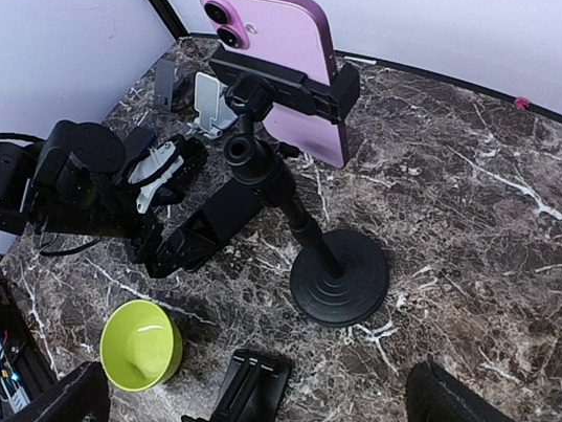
Prompt: For alignment with the gripper, which side of the frame should the tall black phone stand located at x=339, y=278 be shifted toward?
A) right B) left
Response: B

Prompt: Select up or down. In the frame, which way is the tall black phone stand located at x=339, y=278 from the pink phone?
A) up B) down
Response: B

Prompt: With respect to the pink phone, where is the tall black phone stand located at x=339, y=278 in depth from the camera: closer or farther?
A) farther B) closer
Response: A

